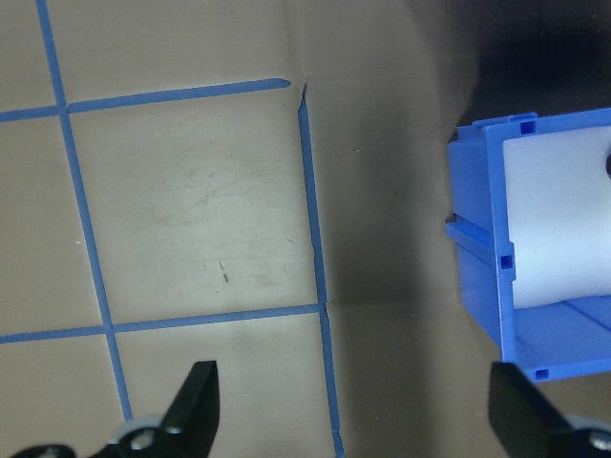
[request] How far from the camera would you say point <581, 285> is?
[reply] 0.450m or so.
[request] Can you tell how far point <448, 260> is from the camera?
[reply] 0.469m.
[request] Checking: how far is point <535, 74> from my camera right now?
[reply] About 0.430m.
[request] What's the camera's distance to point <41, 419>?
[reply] Roughly 0.519m.
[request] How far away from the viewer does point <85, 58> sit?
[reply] 0.437m or so.
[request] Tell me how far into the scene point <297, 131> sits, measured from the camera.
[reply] Estimated at 0.446m.
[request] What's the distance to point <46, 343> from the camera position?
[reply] Around 0.499m.
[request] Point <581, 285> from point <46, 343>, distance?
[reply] My estimate is 0.582m.
